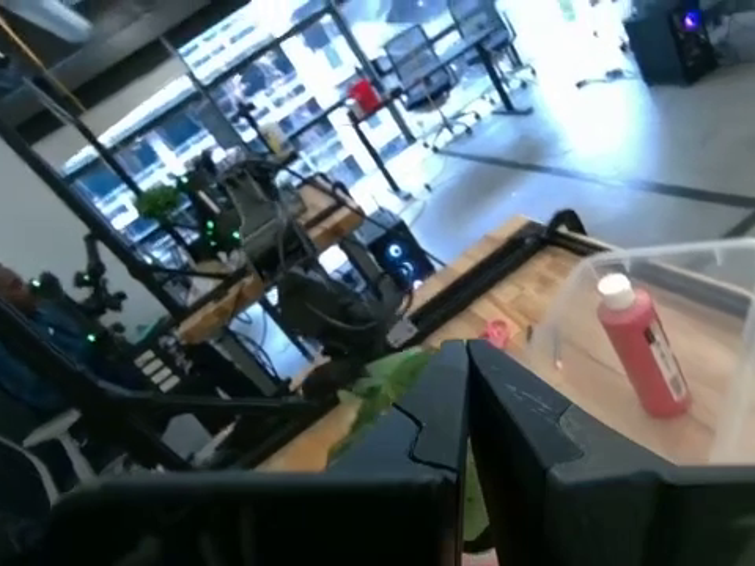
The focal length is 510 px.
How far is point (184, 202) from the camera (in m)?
2.461
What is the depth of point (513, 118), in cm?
485.0
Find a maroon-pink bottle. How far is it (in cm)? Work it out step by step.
Pixel: (628, 316)
Edge pixels: (621, 356), (664, 334)
Apparent size = √((664 − 621)² + (356 − 334)²) = 48 px
Real size ≈ 4.4 cm
Distance = focal length × real size / apparent size = 510 × 4.4 / 48 = 46.8 cm
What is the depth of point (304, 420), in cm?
86.0
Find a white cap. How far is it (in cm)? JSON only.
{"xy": [614, 288], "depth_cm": 45.5}
